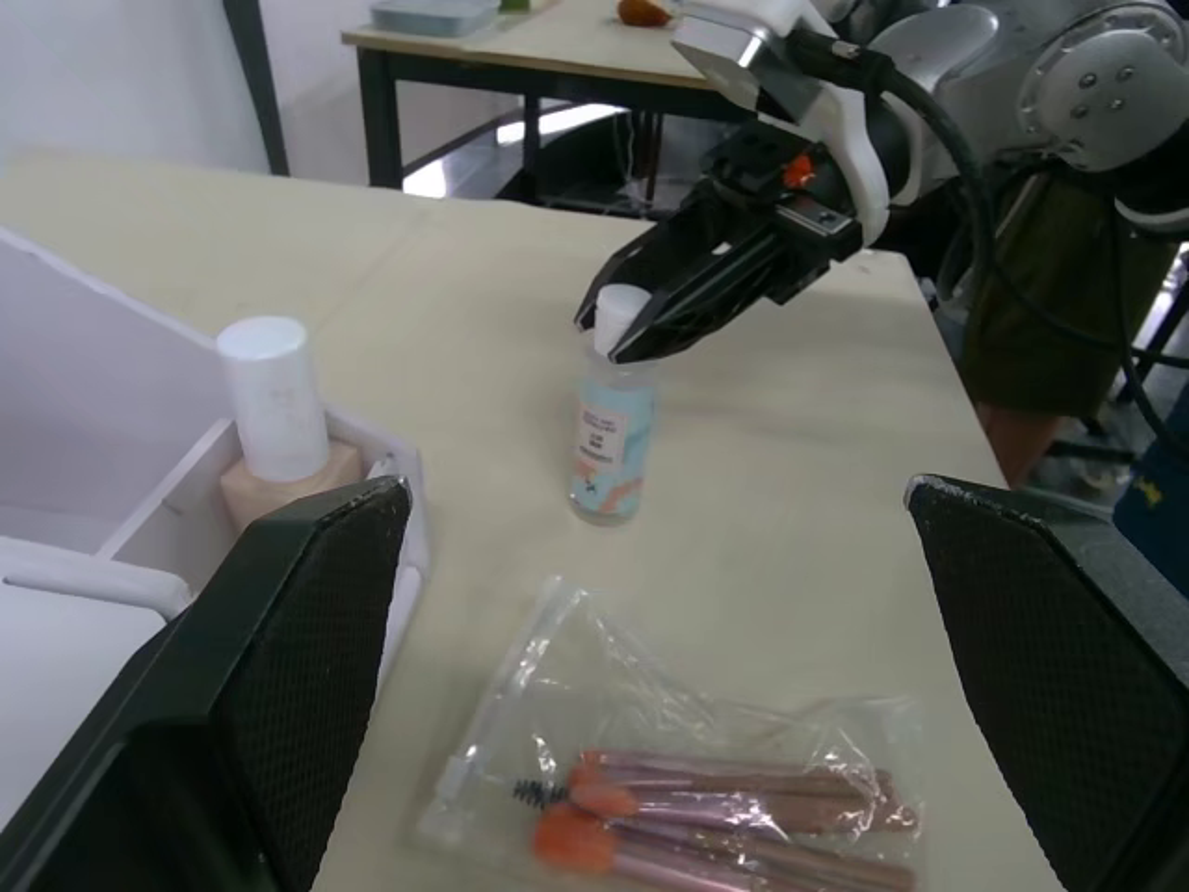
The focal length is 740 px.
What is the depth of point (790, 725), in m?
0.25
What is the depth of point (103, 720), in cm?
5.6
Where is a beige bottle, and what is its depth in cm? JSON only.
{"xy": [290, 459], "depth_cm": 21.6}
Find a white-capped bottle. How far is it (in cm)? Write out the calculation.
Pixel: (617, 400)
Edge pixels: (581, 401), (653, 408)
Apparent size = √((653 − 581)² + (408 − 401)²) = 72 px
Real size ≈ 2.9 cm
Depth = focal length × real size / apparent size = 740 × 2.9 / 72 = 29.8 cm
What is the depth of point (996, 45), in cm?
27.2
